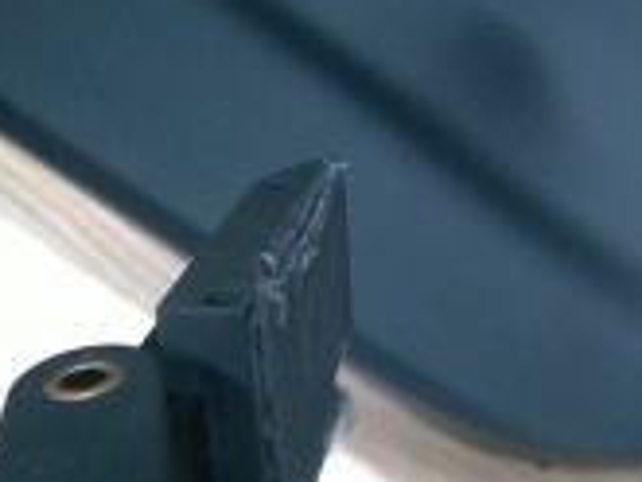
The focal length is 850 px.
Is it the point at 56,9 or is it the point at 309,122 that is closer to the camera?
the point at 309,122

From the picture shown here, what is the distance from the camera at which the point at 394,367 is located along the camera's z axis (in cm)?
19.3

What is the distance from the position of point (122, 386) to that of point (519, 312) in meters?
0.135

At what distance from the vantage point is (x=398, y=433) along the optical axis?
18.9cm

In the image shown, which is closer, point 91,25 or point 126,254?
point 126,254

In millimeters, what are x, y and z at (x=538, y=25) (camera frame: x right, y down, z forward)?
(57, -57, 215)

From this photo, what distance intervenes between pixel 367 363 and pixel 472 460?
31mm

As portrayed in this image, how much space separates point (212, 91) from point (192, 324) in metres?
0.158

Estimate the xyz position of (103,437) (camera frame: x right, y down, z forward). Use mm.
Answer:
(-15, 14, 66)

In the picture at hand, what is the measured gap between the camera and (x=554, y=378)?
0.607 ft

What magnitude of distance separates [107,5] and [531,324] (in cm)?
14.0

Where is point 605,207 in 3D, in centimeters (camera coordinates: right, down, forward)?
(6.8, -0.8, 19.6)

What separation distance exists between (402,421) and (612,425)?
46 millimetres

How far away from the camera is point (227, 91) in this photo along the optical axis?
22.2cm

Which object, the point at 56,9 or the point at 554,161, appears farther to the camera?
the point at 56,9

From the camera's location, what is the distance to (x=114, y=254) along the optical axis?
214 millimetres

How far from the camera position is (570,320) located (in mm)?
189

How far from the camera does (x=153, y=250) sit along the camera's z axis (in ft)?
0.696

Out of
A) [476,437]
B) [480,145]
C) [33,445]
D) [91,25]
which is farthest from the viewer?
[91,25]

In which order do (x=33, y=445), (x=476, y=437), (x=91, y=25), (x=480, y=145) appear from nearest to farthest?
1. (x=33, y=445)
2. (x=476, y=437)
3. (x=480, y=145)
4. (x=91, y=25)

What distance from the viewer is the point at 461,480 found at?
0.183 meters

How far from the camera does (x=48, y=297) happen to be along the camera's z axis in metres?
0.213

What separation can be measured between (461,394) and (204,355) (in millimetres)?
125
